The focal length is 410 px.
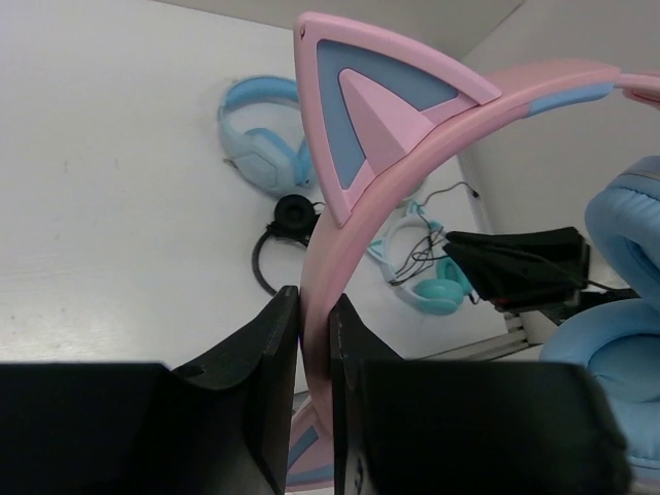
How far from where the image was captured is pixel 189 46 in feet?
2.31

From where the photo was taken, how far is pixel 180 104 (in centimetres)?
66.6

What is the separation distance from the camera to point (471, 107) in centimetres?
10.3

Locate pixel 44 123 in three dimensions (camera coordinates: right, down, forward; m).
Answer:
(-0.398, -0.179, 0.559)

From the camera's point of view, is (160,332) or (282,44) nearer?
(160,332)

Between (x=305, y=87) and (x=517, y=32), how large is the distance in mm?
1030

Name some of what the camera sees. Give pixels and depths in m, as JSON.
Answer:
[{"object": "pink headband", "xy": [356, 221], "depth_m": 0.111}]

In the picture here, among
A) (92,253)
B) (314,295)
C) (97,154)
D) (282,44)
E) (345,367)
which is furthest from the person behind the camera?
(282,44)

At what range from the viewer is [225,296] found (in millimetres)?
610

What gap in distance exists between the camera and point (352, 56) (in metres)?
0.10

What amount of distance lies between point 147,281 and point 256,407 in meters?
0.55

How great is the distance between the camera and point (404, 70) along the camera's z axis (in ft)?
0.33

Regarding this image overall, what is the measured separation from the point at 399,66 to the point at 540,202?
2.982 ft

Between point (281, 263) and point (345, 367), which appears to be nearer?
point (345, 367)

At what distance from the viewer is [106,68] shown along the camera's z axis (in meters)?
0.62

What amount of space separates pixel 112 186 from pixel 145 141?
0.09 metres

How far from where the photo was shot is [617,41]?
2.446 ft

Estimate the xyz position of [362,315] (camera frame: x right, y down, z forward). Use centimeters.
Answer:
(5.7, 11.2, 71.5)
